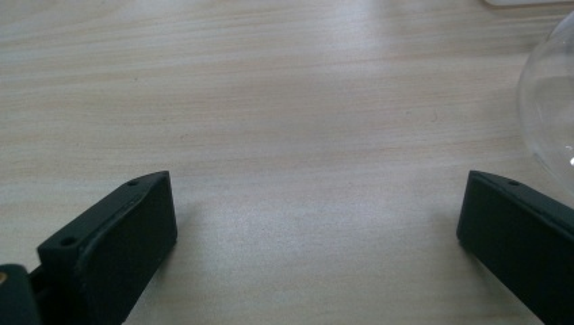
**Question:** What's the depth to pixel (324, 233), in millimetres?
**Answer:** Roughly 98 millimetres.

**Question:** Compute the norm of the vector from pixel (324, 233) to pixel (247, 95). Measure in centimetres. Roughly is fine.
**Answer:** Close to 7 centimetres.

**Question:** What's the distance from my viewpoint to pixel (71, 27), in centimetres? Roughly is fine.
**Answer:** It's 15 centimetres away.

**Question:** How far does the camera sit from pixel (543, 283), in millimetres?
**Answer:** Depth: 63 millimetres.

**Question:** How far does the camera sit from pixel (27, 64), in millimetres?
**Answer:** Maybe 138 millimetres.

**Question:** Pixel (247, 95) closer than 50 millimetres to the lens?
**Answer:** no

